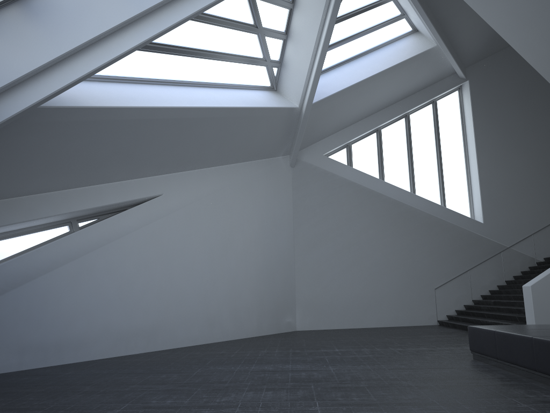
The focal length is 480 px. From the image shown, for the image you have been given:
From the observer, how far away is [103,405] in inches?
212

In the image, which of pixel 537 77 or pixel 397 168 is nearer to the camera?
pixel 397 168

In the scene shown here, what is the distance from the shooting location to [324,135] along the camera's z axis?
56.2ft

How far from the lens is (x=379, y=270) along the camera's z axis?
16856 millimetres

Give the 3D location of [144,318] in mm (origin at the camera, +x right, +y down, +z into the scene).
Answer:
(-2900, 2471, 10561)

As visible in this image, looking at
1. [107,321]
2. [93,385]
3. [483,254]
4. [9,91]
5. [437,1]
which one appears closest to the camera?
[93,385]

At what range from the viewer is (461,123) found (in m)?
19.6

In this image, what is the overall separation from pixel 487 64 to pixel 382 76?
20.2 feet

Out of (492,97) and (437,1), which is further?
(492,97)

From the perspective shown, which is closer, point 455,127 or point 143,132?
point 143,132

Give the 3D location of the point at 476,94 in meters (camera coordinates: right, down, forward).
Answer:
(8.17, -4.51, 19.28)

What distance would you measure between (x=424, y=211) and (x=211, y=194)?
8717 mm

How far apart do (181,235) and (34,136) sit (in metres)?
4.44

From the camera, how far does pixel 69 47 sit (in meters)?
7.60

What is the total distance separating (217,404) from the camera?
5.34 m

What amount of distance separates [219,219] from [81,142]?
476cm

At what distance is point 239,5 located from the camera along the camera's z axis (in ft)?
38.4

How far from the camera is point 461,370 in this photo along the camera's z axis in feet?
23.8

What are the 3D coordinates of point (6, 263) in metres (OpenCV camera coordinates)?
(-4.69, 0.99, 8.33)

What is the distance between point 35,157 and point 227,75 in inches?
238

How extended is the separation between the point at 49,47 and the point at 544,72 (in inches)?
446

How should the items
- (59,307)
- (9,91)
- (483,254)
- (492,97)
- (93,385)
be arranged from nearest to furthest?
(93,385) < (9,91) < (59,307) < (483,254) < (492,97)

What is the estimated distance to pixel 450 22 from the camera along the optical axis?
16438mm
